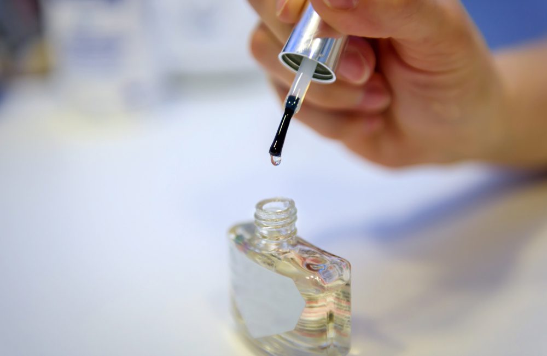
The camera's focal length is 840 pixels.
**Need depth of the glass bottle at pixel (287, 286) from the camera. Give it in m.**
0.262 metres

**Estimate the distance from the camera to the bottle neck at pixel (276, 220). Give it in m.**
0.270 metres

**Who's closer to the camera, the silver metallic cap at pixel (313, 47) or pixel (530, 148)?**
the silver metallic cap at pixel (313, 47)

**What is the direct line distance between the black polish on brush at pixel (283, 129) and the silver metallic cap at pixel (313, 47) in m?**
0.028 metres

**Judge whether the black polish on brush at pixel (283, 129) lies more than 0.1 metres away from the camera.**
yes

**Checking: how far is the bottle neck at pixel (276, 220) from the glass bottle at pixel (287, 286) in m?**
0.022 metres

